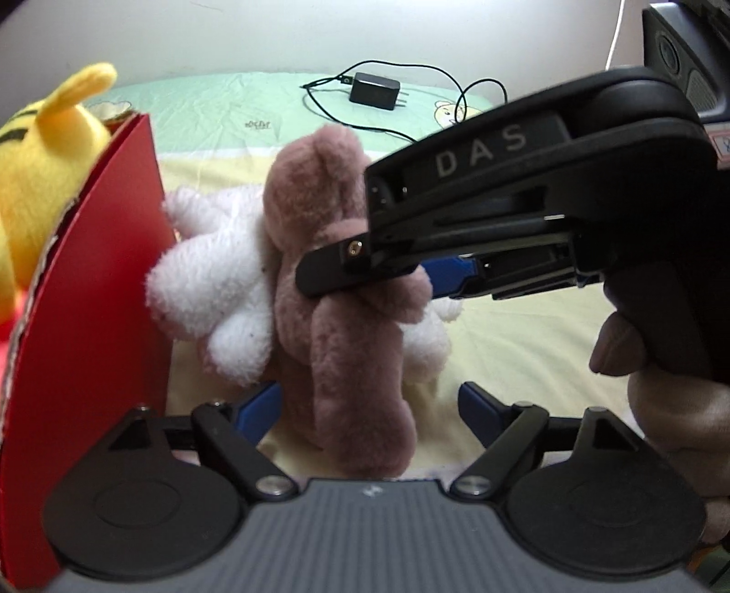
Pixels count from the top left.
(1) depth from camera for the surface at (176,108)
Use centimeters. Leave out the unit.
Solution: 34
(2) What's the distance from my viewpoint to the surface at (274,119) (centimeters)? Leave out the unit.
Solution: 35
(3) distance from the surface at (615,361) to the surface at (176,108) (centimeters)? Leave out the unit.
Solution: 51
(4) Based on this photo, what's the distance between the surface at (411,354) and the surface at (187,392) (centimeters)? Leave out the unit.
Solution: 13
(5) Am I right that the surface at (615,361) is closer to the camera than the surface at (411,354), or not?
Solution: Yep
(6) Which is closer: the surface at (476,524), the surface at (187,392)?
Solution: surface at (476,524)
